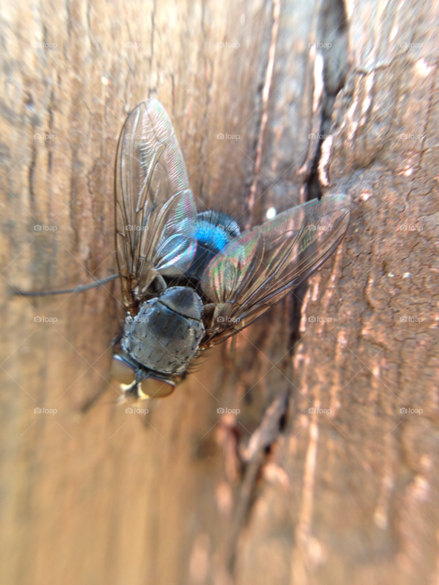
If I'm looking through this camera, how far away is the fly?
roughly 1.6 cm
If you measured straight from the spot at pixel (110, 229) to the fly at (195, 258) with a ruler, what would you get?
roughly 0.4 cm
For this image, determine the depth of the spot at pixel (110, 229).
roughly 1.4 cm
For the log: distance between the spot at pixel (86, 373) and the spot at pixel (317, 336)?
roughly 0.9 cm
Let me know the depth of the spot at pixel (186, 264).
roughly 1.7 cm
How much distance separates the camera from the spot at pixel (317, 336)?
roughly 1.4 cm
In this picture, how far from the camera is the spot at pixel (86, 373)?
roughly 1.4 cm
